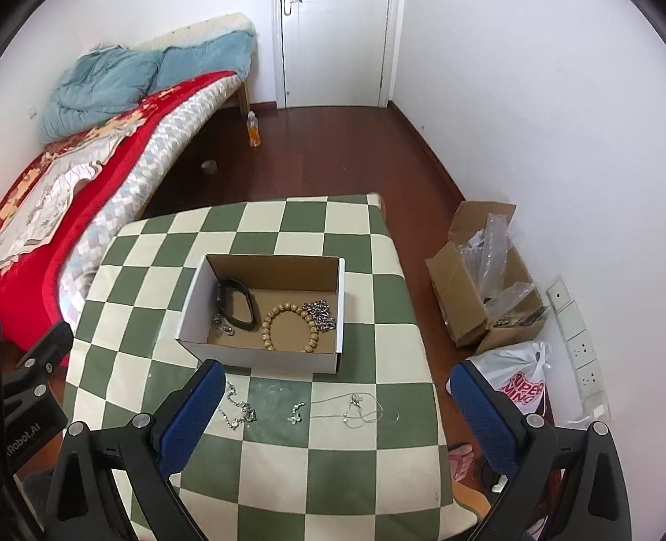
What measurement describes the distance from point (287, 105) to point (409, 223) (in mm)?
1598

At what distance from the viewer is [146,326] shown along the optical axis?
0.324 metres

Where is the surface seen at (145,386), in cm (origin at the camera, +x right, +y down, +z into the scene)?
(-24.9, 14.8, 27.1)

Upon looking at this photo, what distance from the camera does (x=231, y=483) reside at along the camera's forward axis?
0.698 ft

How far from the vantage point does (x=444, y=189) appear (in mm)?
1272

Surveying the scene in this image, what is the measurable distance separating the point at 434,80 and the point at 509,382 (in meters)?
1.489

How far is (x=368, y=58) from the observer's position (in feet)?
5.333

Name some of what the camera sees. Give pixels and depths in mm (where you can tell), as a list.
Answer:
- thin chain (361, 413)
- cardboard box (260, 353): 253 mm
- checkered table (383, 492): 213 mm
- bead bracelet (267, 327)

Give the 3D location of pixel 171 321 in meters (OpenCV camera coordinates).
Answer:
(-0.229, 0.069, 0.332)

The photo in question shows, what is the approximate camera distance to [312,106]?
1964 millimetres

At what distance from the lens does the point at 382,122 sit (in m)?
1.766

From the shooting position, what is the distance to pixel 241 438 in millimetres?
247

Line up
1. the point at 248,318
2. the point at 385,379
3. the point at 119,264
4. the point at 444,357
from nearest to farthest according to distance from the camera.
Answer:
the point at 385,379 → the point at 248,318 → the point at 119,264 → the point at 444,357

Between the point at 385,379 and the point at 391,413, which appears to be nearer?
the point at 391,413

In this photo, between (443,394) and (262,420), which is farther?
(443,394)

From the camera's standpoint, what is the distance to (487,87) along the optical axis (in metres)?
0.750

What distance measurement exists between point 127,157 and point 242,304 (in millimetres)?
674

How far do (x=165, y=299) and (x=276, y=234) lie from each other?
205mm
